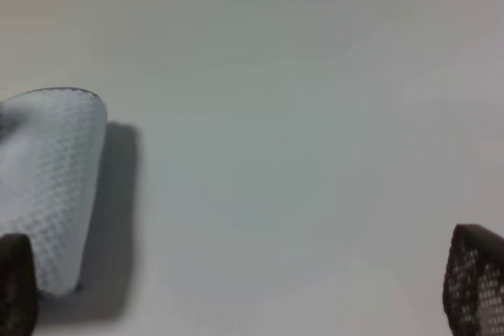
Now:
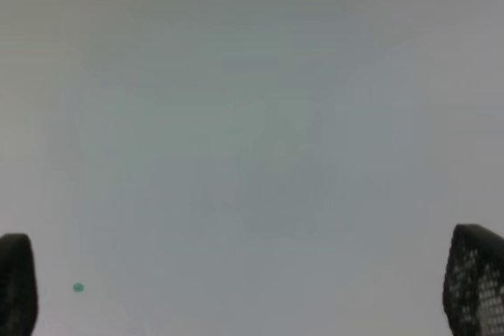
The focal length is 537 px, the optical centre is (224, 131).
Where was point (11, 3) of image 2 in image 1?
[10, 1]
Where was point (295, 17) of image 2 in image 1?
[295, 15]
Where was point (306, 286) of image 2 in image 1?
[305, 286]
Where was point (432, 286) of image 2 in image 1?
[431, 285]
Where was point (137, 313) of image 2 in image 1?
[136, 312]
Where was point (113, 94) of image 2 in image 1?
[112, 93]
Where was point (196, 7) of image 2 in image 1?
[195, 5]
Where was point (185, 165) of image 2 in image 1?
[184, 164]
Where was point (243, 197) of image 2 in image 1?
[242, 196]
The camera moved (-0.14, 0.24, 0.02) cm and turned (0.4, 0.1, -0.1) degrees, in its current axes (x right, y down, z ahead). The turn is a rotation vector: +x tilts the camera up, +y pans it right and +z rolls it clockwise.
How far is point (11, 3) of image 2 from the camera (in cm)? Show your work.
Same point in image 1: (10, 1)
Lens distortion: small
With the camera's turn undone = (10, 1) rotated by (-0.4, -0.1, 0.1) degrees = (9, 4)
Disparity in x = 9 - 11 = -2 px, too small to triangulate
Estimated depth ≈ 63.2 cm
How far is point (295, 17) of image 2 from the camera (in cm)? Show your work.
Same point in image 1: (295, 15)
Lens distortion: small
With the camera's turn undone = (295, 15) rotated by (-0.4, -0.1, 0.1) degrees = (294, 19)
Disparity in y = 19 - 17 = 2 px, too small to triangulate
Estimated depth ≈ 57.7 cm
